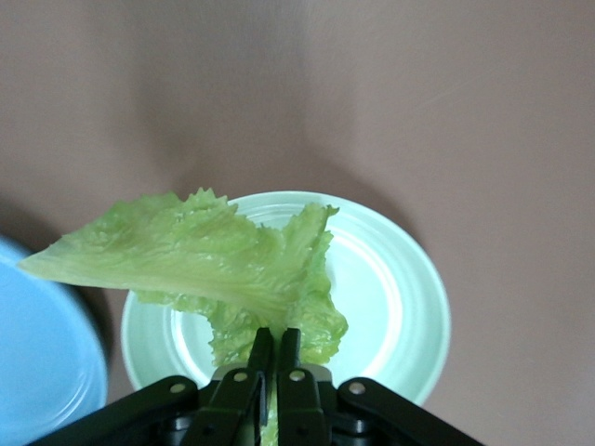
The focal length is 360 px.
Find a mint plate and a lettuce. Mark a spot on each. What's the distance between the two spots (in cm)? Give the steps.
Mint plate: pixel (390, 280), depth ≈ 22.3 cm
Lettuce: pixel (200, 255), depth ≈ 14.3 cm
Difference across the image ≈ 9.8 cm
Depth difference = 22.3 − 14.3 = 8.0 cm
Total distance = √(difference across the image² + depth difference²) = √(9.8² + 8.0²) = 12.7 cm
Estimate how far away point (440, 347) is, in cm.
22.1
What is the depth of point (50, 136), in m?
0.193
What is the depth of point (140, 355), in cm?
21.8
